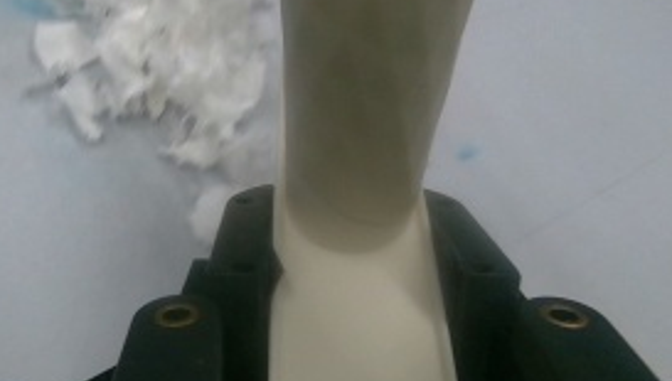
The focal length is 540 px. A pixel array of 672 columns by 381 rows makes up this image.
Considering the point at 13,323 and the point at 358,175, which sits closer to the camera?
the point at 358,175

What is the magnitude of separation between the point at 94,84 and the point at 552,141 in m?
0.215

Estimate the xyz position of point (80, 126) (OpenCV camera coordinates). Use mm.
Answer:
(-105, -26, 213)

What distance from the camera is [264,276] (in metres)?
0.083

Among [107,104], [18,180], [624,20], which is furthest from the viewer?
[624,20]

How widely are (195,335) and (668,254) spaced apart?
24.0cm

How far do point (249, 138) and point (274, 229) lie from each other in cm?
13.8

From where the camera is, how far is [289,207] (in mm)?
99

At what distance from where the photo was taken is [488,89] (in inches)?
11.12

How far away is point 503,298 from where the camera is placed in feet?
0.267

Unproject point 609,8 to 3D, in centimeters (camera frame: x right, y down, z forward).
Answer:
(17.2, -11.5, 35.6)

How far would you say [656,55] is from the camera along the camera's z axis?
33.5cm

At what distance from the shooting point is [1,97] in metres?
0.213

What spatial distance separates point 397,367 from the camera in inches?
3.14

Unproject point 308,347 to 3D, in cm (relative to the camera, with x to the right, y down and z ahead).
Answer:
(-0.4, 2.4, 8.1)

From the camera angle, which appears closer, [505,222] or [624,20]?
[505,222]

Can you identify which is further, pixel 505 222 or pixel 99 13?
pixel 99 13

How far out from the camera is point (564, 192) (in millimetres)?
251

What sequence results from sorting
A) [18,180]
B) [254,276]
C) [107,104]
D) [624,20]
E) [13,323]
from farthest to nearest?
[624,20] → [107,104] → [18,180] → [13,323] → [254,276]

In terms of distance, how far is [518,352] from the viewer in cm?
7.3

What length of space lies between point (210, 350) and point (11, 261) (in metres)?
0.146

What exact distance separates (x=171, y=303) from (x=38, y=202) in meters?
0.145

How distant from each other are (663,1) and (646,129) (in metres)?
0.138
